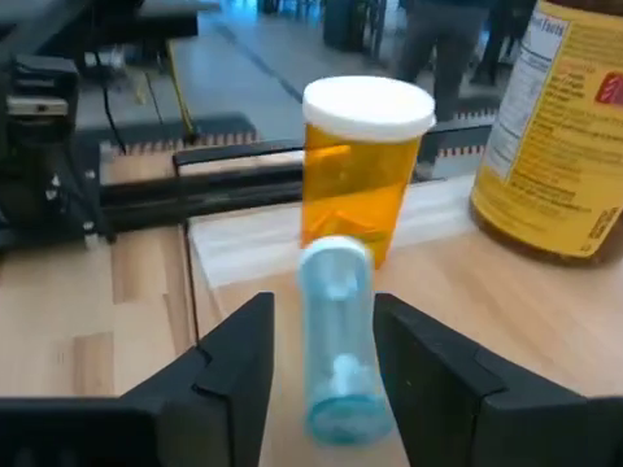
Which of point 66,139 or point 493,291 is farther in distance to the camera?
point 66,139

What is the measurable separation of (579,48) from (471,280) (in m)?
0.090

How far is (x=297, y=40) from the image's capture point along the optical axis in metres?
5.066

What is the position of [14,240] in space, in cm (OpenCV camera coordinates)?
(-26.7, 0.6, 36.4)

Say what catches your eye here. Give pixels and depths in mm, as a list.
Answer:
- orange vial (360, 169): 142 mm
- tiny teal vial (339, 340): 114 mm

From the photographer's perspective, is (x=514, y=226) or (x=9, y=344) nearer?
(x=514, y=226)

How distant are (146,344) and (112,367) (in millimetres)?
28

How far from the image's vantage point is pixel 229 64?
413.7 centimetres

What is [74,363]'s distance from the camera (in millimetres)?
292

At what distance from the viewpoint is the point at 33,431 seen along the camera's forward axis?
0.034 m

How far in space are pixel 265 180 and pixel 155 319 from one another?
23.0cm

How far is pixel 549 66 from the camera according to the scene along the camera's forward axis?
0.510ft

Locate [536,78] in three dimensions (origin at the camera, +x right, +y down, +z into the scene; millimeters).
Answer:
(85, -58, 161)

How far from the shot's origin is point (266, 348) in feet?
0.286

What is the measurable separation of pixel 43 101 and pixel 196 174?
0.817 feet

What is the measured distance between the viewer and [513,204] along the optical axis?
0.597 ft

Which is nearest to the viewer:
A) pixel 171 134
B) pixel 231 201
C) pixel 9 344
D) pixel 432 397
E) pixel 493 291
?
pixel 432 397

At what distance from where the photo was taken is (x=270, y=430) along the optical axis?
11.4cm
